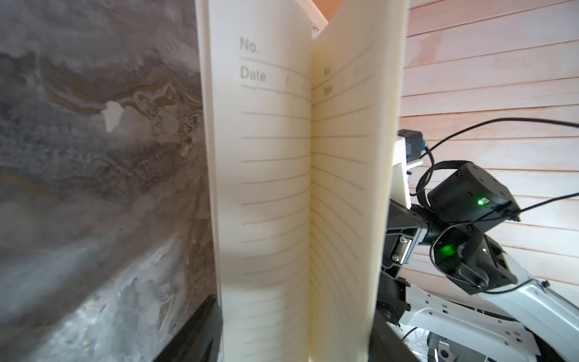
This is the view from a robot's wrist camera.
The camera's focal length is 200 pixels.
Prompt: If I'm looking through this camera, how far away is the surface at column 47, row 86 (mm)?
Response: Around 72 millimeters.

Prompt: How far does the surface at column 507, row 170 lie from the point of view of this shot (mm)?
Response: Around 535 millimeters.

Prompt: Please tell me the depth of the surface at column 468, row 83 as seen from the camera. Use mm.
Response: Around 512 millimeters.

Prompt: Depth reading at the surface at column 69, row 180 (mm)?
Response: Around 78 millimeters.

